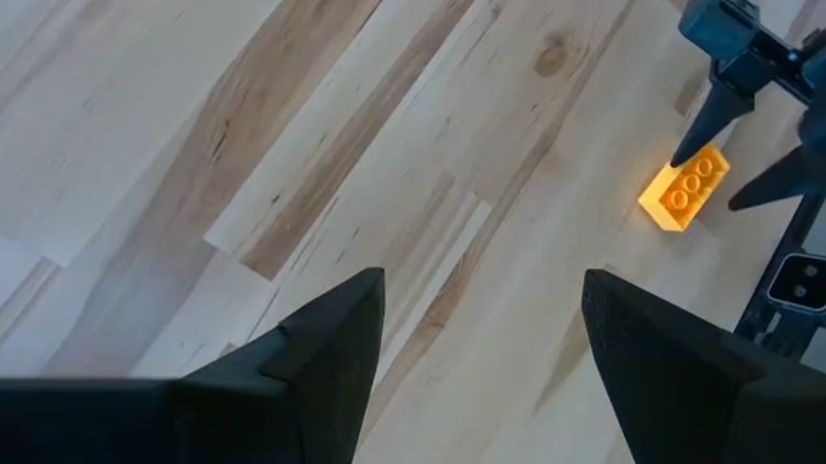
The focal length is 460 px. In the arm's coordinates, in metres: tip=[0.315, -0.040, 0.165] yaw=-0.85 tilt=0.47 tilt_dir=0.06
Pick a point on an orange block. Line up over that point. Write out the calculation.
Orange block: at (680, 191)
Where the gripper would land: (380, 250)
Error right in the image ≈ 0.209 m
Error up in the image ≈ 0.038 m
Image right, in the arm's axes = (cos(yaw), sin(yaw)) = (cos(-0.85), sin(-0.85)) = (0.660, -0.751)
Image up, in the arm's axes = (-sin(yaw), cos(yaw)) = (0.751, 0.660)
Move = error right × image right + error up × image up = 0.209 × (0.660, -0.751) + 0.038 × (0.751, 0.660) = (0.166, -0.132) m
Goal = tip + move = (0.315, -0.040) + (0.166, -0.132) = (0.481, -0.172) m
Length of the move = √(0.166² + (-0.132)²) = 0.212 m
Lined up before moving (within 0.02 m)? 0.212 ≥ 0.02, so no
